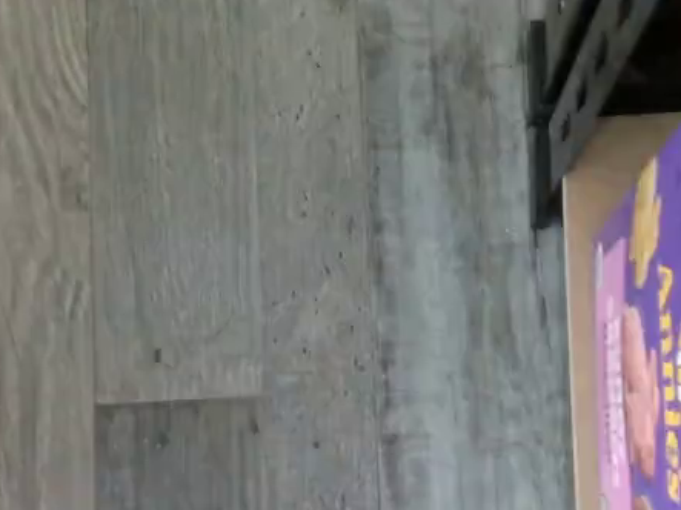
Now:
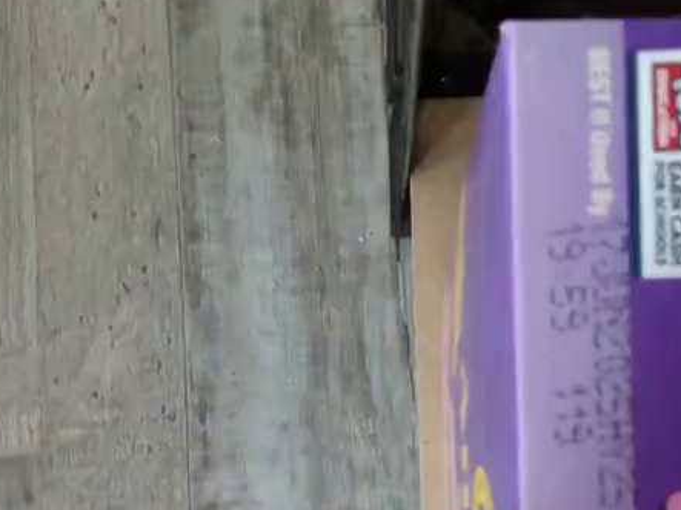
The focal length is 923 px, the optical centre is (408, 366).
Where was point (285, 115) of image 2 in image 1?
[448, 137]
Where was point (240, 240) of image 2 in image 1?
[413, 232]
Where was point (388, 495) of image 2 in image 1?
[530, 429]
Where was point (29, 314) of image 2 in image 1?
[255, 289]
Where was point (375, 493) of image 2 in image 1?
[520, 428]
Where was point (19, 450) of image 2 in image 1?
[247, 393]
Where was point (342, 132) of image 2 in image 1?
[491, 149]
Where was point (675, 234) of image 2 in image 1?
out of view
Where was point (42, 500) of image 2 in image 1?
[265, 431]
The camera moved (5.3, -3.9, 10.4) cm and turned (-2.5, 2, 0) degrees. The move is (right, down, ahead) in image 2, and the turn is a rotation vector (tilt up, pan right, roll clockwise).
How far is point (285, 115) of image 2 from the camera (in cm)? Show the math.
Same point in image 1: (448, 137)
Lens distortion: small
Corrected for the turn = (448, 137) rotated by (2.5, -2, 0) degrees = (416, 94)
Disparity in x = 416 - 285 = 131 px
Pixels from centre = 416 - 408 = 8 px
Depth = (focal length · move right - pixels from centre · move ahead) / disparity = (923 · 5.3 - 8 · 10.4) / 131 = (4891.9 - 83.2) / 131 = 4808.7 / 131 = 36.7 cm
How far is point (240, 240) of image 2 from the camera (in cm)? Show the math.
Same point in image 1: (413, 232)
Lens distortion: small
Corrected for the turn = (413, 232) rotated by (2.5, -2, 0) degrees = (381, 191)
Disparity in x = 381 - 240 = 141 px
Pixels from centre = 381 - 408 = -27 px
Depth = (focal length · move right - pixels from centre · move ahead) / disparity = (923 · 5.3 - (-27) · 10.4) / 141 = (4891.9 - (-280.8)) / 141 = 5172.7 / 141 = 36.7 cm
